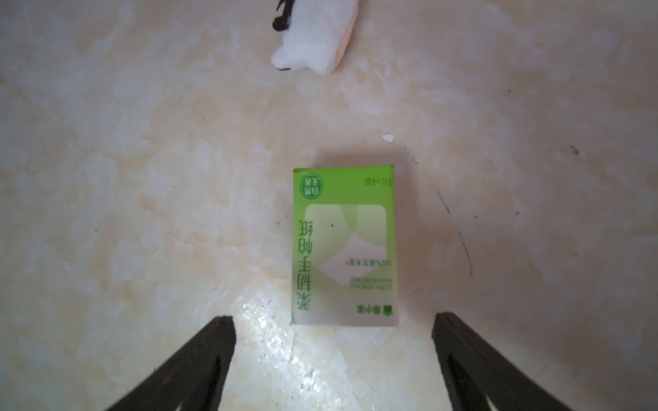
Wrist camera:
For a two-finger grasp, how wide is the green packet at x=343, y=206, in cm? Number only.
5.0
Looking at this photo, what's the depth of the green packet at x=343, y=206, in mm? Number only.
113
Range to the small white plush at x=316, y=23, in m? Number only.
0.127
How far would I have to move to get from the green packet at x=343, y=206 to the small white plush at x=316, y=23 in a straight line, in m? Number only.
0.096
